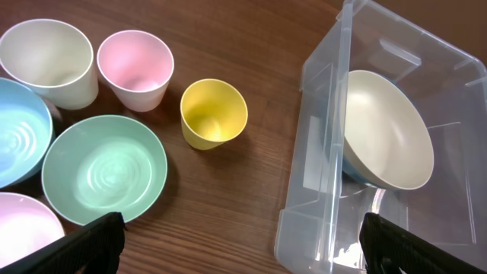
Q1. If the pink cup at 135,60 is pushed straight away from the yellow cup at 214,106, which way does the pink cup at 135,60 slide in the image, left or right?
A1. left

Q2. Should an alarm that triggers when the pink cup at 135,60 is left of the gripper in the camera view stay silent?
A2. no

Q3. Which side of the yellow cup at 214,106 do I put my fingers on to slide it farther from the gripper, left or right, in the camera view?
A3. right

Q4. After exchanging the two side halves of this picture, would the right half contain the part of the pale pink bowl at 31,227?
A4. yes

